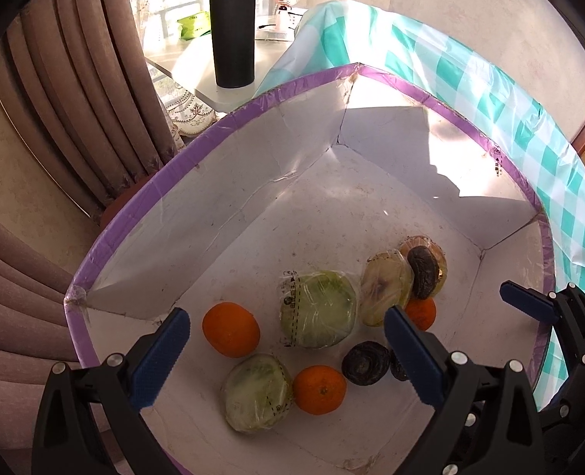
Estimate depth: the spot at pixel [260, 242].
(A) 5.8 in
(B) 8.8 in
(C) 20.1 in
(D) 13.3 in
B
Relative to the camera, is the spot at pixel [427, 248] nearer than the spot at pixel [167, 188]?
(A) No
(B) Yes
A
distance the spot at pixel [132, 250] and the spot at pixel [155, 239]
0.7 in
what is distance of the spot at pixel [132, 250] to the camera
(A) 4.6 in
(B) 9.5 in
A
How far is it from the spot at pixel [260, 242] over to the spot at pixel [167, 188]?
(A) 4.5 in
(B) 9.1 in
A
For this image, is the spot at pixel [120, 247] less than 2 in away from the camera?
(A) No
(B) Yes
A
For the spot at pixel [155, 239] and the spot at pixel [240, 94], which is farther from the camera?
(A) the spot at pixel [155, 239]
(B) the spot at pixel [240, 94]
B
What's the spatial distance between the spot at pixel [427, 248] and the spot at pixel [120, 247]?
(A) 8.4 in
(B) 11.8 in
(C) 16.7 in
A
